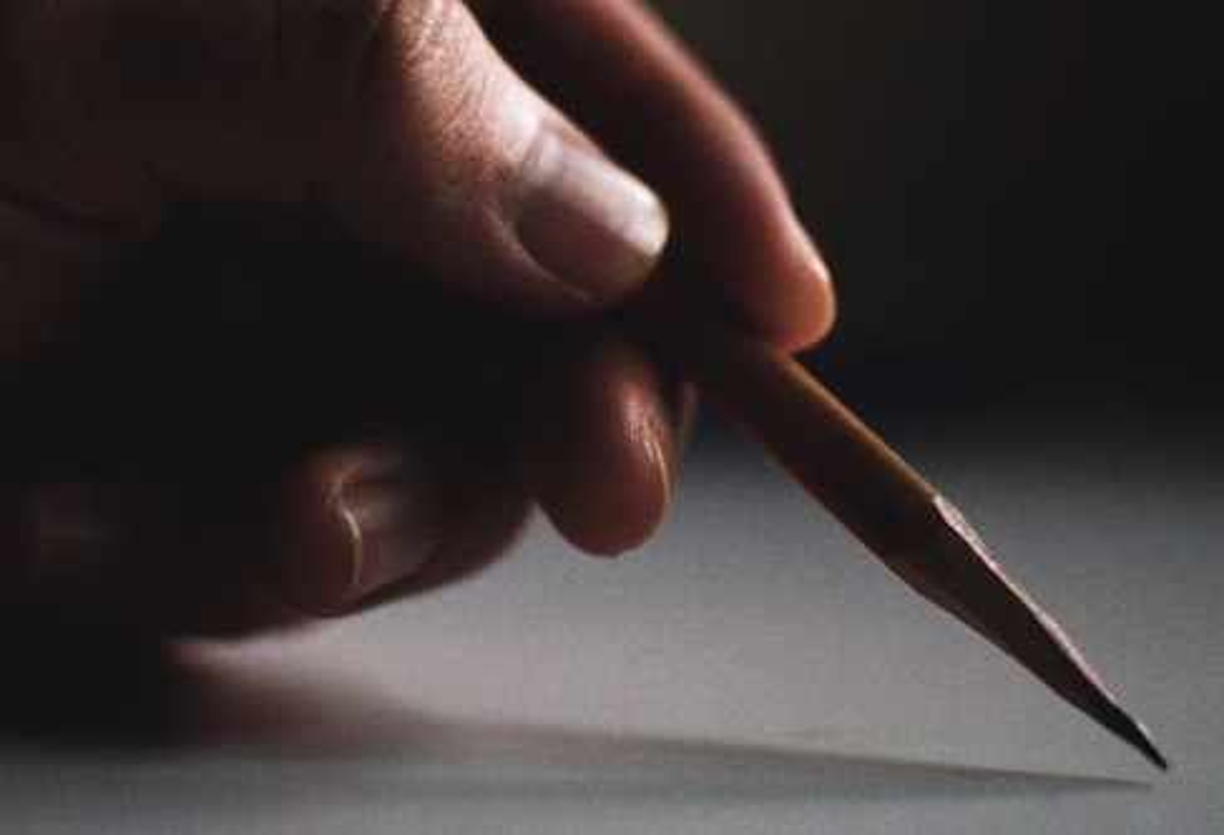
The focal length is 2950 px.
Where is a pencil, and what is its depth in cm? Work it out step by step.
Position in the image: (875, 496)
Edges: (644, 300), (1167, 763)
Apparent size = sqrt((1167 - 644)^2 + (763 - 300)^2) = 698 px
Physical size: about 5.8 cm
Distance = focal length * physical size / apparent size = 2950 * 5.8 / 698 = 24.5 cm
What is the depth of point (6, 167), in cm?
26.8
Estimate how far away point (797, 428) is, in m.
0.256
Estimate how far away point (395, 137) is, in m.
0.264
